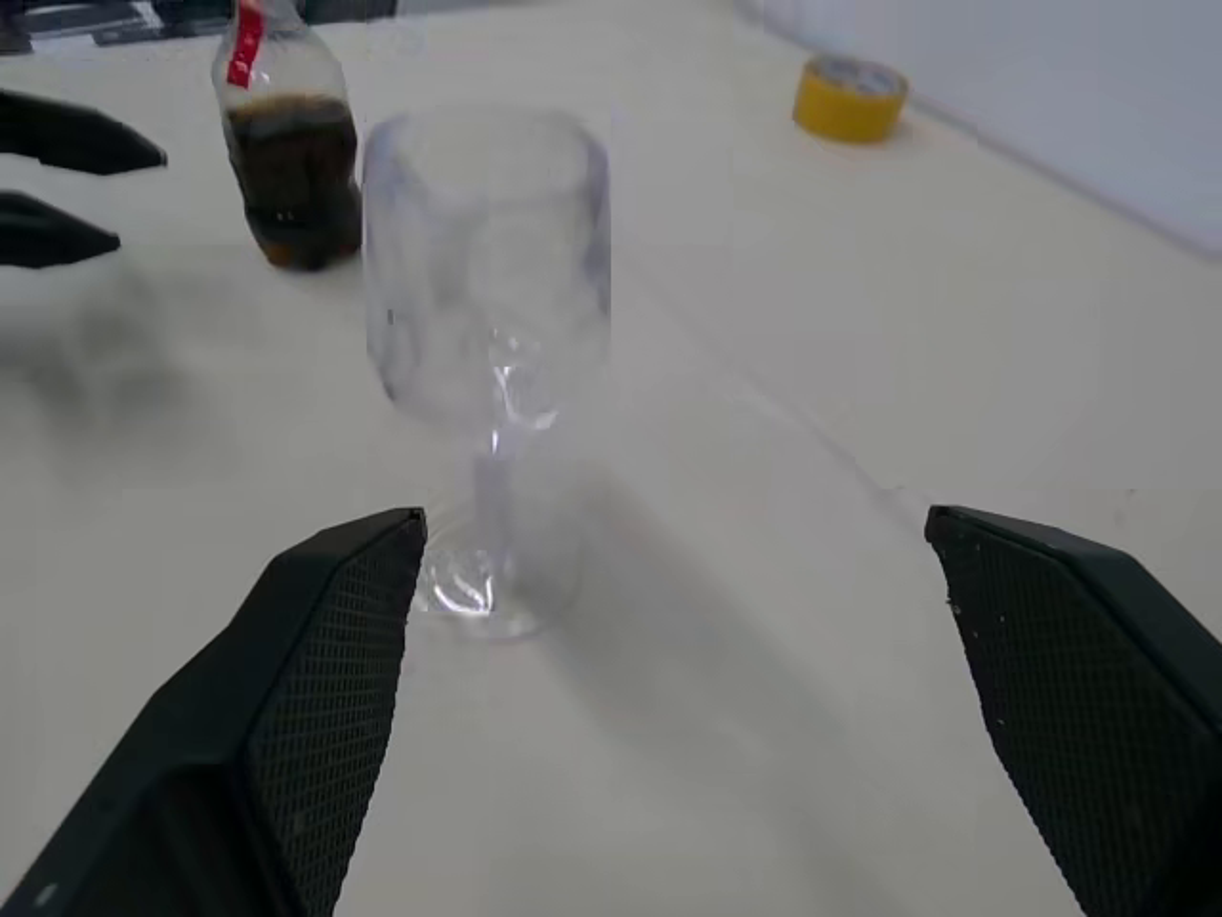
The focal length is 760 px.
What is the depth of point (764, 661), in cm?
27.0
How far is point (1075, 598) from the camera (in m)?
0.072
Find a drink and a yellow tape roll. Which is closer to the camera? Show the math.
Drink: pixel (291, 142), depth: about 37.0 cm
Yellow tape roll: pixel (850, 100), depth: about 60.5 cm
Depths: 37.0 < 60.5
Closer: drink
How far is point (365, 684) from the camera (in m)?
0.079
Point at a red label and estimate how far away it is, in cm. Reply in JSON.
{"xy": [235, 71], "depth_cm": 34.7}
